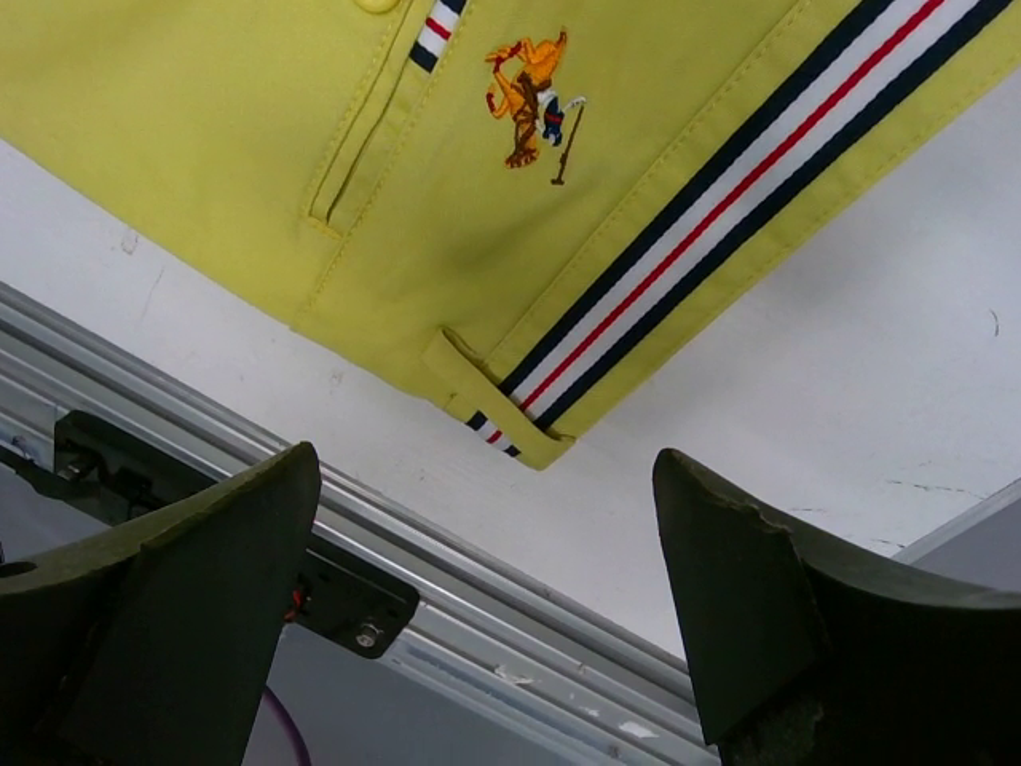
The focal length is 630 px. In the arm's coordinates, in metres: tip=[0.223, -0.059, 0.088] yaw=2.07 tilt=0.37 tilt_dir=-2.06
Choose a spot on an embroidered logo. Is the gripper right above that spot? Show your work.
Embroidered logo: pixel (535, 104)
Going straight down, the gripper lands at: (521, 368)
Gap right in the image: about 0.000 m
Gap up in the image: about 0.072 m
Image right, in the arm's axes = (cos(yaw), sin(yaw)) = (cos(2.07), sin(2.07)) = (-0.479, 0.878)
Image up, in the arm's axes = (-sin(yaw), cos(yaw)) = (-0.878, -0.479)
Move = gap right * image right + gap up * image up = 0.000 * (-0.479, 0.878) + 0.072 * (-0.878, -0.479) = (-0.063, -0.034) m
Target = tip + move = (0.223, -0.059) + (-0.063, -0.034) = (0.160, -0.093) m
Length of the move = sqrt((-0.063)^2 + (-0.034)^2) = 0.072 m
Lined up (within 0.02 m)? 0.072 >= 0.02, so no
